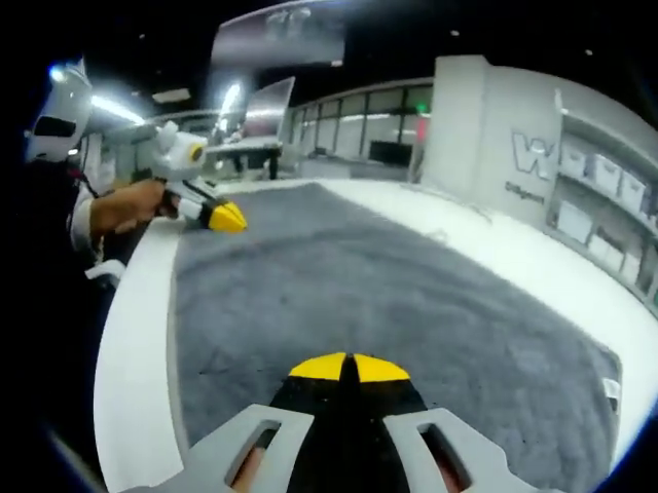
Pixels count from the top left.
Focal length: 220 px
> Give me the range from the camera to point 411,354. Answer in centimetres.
roughly 12.4 cm
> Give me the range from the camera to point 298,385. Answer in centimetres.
roughly 7.2 cm
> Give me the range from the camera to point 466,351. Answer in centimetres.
roughly 12.5 cm
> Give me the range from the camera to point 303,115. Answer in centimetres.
roughly 533.3 cm
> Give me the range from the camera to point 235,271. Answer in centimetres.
roughly 18.6 cm
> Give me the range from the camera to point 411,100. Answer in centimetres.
roughly 303.1 cm
